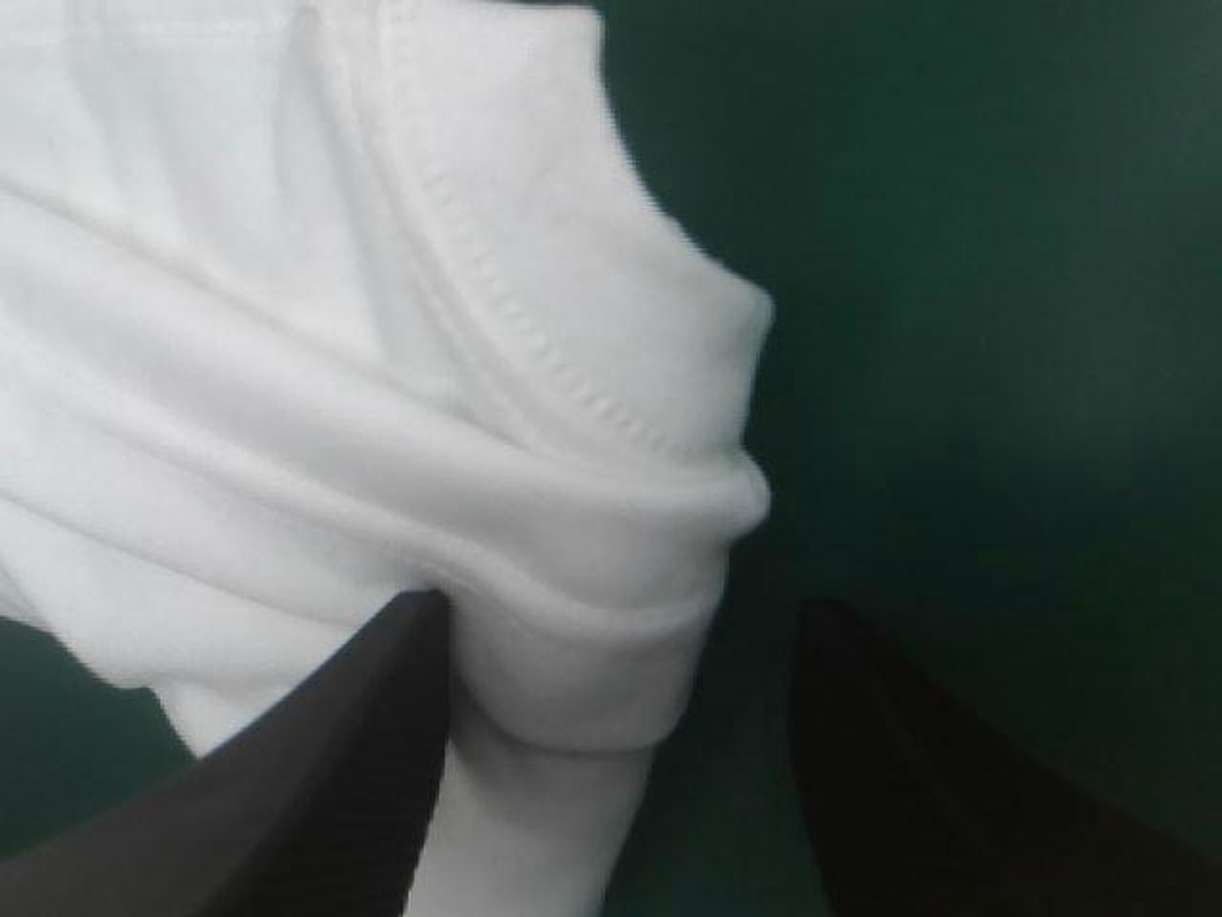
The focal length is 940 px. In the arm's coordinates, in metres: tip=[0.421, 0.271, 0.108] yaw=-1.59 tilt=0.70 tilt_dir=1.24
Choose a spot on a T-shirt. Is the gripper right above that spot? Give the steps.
T-shirt: pixel (573, 478)
Spot straight below the gripper: (619, 662)
Gap right in the picture ~ 0.001 m
Gap up in the picture ~ 0.027 m
Picture right, in the arm's axes = (cos(yaw), sin(yaw)) = (cos(-1.59), sin(-1.59)) = (-0.019, -1.000)
Picture up, in the arm's axes = (-sin(yaw), cos(yaw)) = (1.000, -0.019)
Move = gap right * picture right + gap up * picture up = 0.001 * (-0.019, -1.000) + 0.027 * (1.000, -0.019) = (0.027, -0.002) m
Target = tip + move = (0.421, 0.271) + (0.027, -0.002) = (0.448, 0.269) m
Distance to move = sqrt(0.027**2 + (-0.002)**2) = 0.027 m
Lined up (within 0.02 m)? 0.027 >= 0.02, so no
